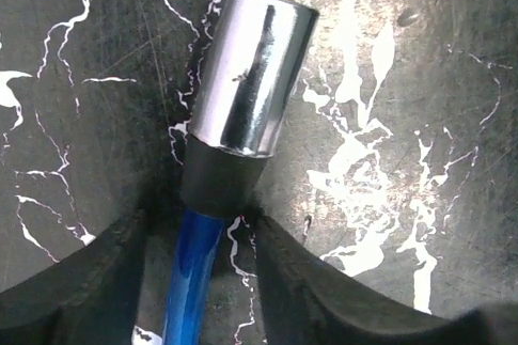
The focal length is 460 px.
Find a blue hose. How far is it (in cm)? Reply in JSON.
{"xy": [202, 228], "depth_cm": 13.4}
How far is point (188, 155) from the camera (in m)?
0.123
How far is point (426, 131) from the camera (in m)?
0.142
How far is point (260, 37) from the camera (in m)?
0.108
